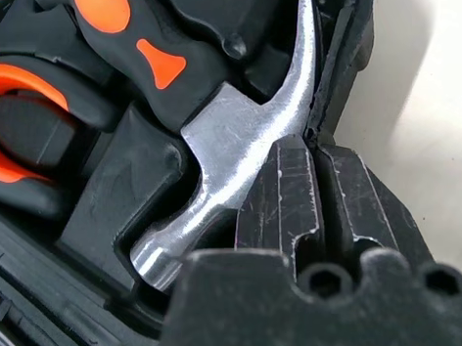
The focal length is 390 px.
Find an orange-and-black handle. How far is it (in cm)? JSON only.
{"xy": [176, 70], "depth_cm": 12.2}
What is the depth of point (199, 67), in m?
0.12
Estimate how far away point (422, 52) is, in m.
0.12
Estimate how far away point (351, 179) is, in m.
0.07
